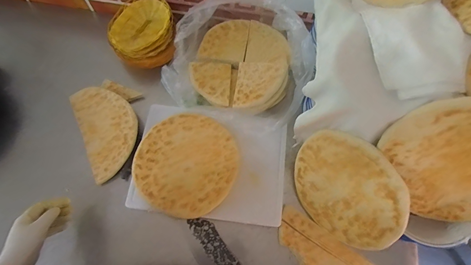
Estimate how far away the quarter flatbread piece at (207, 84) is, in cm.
76.8
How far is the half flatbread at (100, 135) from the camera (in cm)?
74.3
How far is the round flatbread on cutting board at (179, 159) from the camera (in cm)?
69.5
